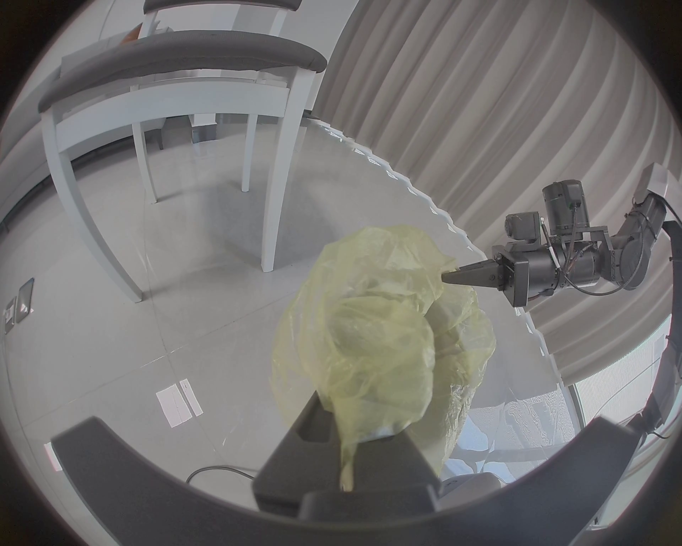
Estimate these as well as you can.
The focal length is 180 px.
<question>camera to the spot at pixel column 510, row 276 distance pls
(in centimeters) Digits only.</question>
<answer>16.5</answer>
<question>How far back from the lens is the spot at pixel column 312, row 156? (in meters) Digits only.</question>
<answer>1.003</answer>
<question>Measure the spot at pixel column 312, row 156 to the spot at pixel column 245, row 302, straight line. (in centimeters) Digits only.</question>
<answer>99.2</answer>
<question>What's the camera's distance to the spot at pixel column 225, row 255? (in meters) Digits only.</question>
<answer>0.442</answer>
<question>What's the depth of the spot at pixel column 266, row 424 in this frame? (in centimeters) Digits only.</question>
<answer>26.8</answer>
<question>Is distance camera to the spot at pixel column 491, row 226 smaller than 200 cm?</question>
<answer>Yes.</answer>
